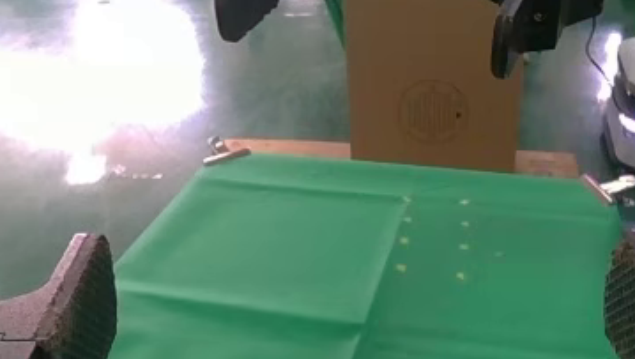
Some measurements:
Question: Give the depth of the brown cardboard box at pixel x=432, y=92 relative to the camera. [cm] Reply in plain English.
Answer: The camera is separated from the brown cardboard box at pixel x=432, y=92 by 161.1 cm.

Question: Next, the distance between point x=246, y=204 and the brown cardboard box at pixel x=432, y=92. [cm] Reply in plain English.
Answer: The vector from point x=246, y=204 to the brown cardboard box at pixel x=432, y=92 has a length of 72.8 cm.

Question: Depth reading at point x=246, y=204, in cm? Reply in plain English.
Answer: From where the picture was taken, point x=246, y=204 is about 99.8 cm away.

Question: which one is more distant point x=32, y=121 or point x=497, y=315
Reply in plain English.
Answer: Of the pair point x=32, y=121 and point x=497, y=315, the one farther out is point x=32, y=121.

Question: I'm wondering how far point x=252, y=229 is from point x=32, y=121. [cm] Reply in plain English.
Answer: The vector from point x=32, y=121 to point x=252, y=229 has a length of 189.2 cm.

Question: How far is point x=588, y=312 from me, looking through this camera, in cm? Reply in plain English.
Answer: Point x=588, y=312 lies at roughly 79.8 cm from the camera.

